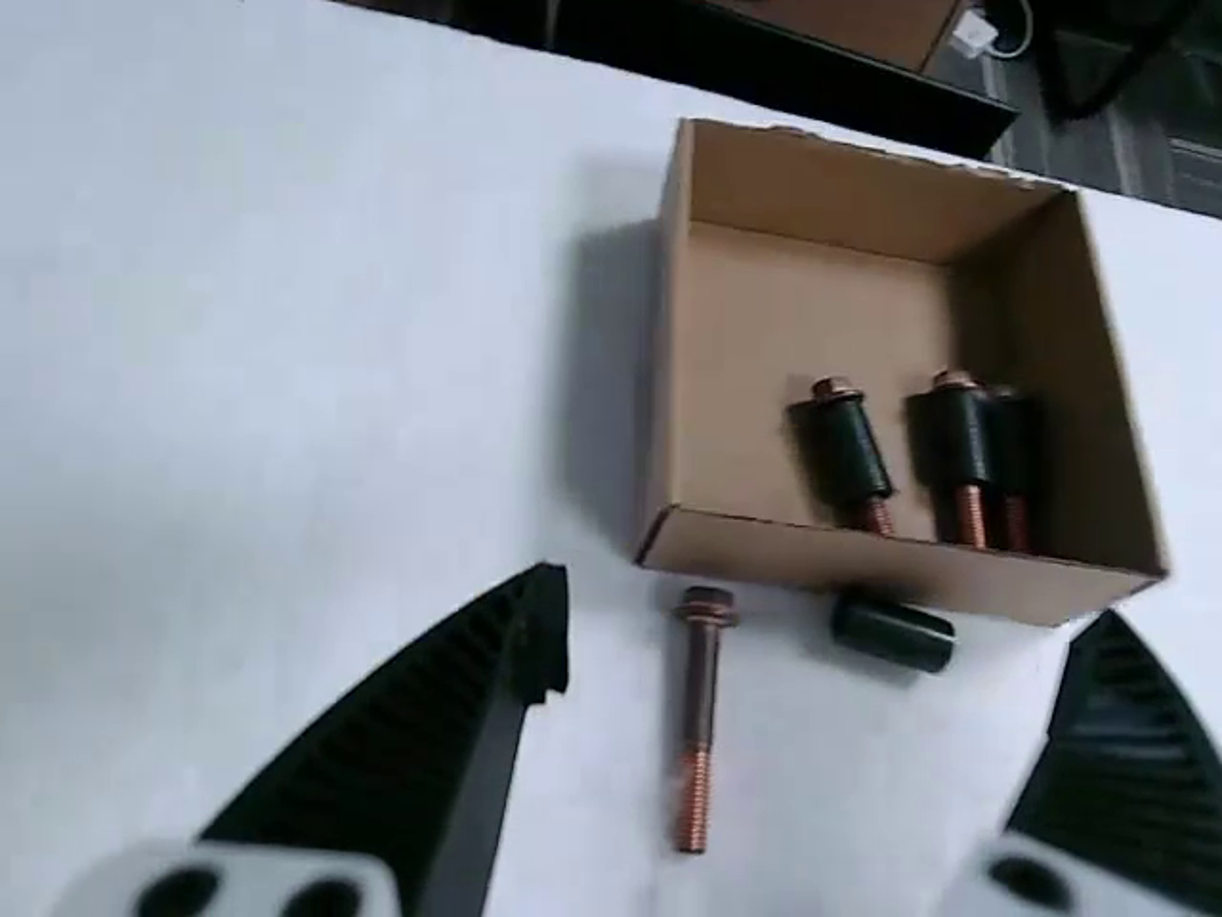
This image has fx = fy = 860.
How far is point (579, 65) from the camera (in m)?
0.381
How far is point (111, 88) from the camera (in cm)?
33.8
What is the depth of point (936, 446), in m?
0.304
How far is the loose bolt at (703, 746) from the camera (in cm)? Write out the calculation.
Real size ≈ 7.2 cm
Endpoints: (702, 853), (706, 587)
Size in pixels = √((706 - 702)² + (853 - 587)²) = 266 px
Distance = focal length · real size / size in pixels = 860 · 7.2 / 266 = 23.3 cm
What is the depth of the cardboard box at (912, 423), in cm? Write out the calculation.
Real size ≈ 15.9 cm
Endpoints: (899, 601), (932, 163)
Size in pixels = √((932 - 899)² + (601 - 163)²) = 439 px
Distance = focal length · real size / size in pixels = 860 · 15.9 / 439 = 31.1 cm
